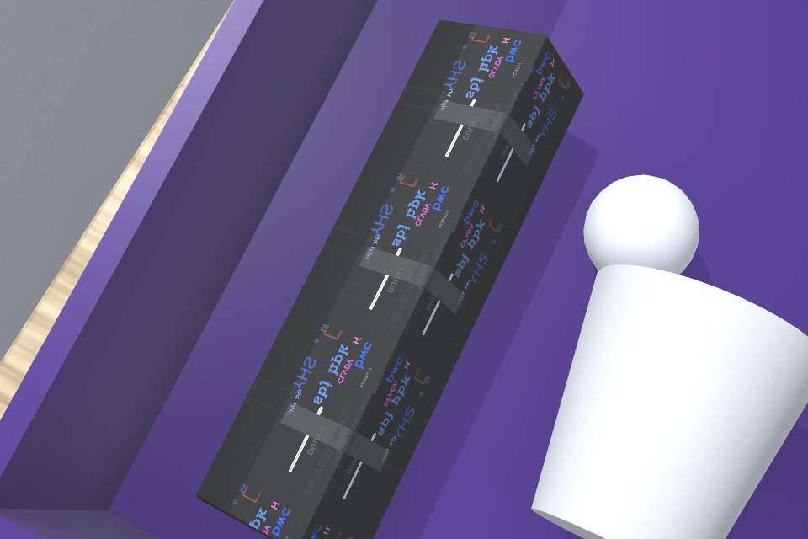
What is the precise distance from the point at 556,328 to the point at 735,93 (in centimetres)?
11.5

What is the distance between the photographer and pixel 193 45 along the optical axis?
3.642 feet

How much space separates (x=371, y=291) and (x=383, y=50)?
0.113m

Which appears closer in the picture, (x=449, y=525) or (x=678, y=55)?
(x=449, y=525)

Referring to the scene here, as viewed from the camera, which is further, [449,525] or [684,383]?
[449,525]

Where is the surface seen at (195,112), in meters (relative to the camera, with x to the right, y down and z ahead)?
(-0.056, -0.042, 0.298)

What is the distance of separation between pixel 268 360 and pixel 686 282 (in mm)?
137

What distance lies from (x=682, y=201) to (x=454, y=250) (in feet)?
0.270

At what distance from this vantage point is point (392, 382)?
351mm

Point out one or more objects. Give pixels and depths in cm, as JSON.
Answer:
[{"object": "ball", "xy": [641, 225], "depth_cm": 37.1}]

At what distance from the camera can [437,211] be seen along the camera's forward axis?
0.361 m

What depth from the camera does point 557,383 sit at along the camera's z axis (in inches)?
15.70

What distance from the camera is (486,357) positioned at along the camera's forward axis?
401mm

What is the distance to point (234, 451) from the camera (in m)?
0.360

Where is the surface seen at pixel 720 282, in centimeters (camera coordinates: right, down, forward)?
(11.6, 0.5, 40.7)

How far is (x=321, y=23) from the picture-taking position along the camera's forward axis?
0.370m

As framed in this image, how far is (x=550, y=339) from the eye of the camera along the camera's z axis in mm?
402

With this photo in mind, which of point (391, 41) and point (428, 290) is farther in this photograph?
point (391, 41)
